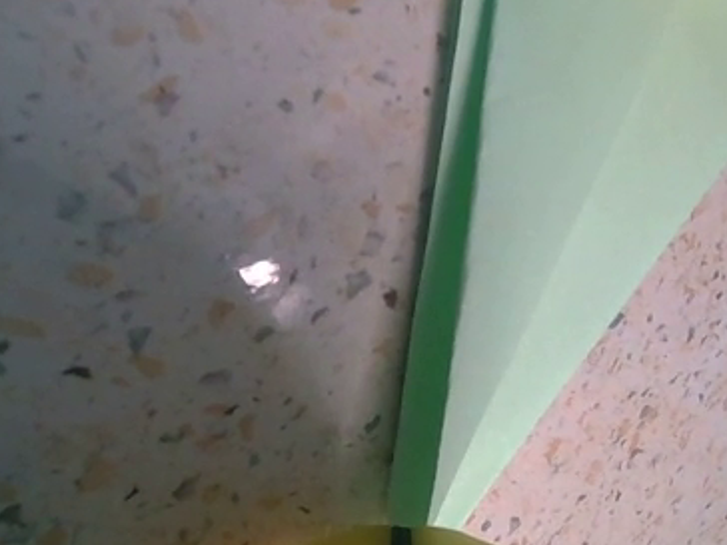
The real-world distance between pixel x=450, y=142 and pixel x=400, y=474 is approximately 42 mm.
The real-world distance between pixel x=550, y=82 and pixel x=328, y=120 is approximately 29 mm.
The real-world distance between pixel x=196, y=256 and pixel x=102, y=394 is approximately 14 mm.
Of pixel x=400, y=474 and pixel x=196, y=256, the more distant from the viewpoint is pixel x=400, y=474.
